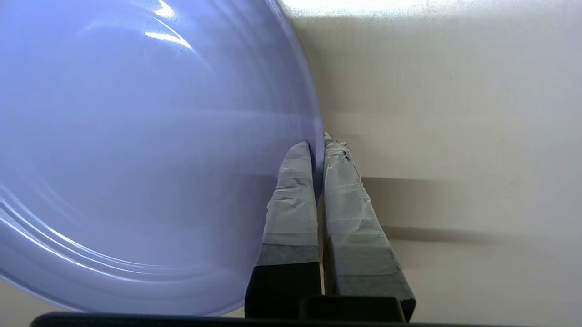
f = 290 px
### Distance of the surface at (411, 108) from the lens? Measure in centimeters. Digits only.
12.3

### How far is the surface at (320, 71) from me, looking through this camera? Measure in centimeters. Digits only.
12.6

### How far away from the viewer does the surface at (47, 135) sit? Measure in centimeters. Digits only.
17.4

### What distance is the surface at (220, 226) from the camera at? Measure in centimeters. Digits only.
18.1

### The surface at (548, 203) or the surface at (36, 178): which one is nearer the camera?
surface at (548, 203)

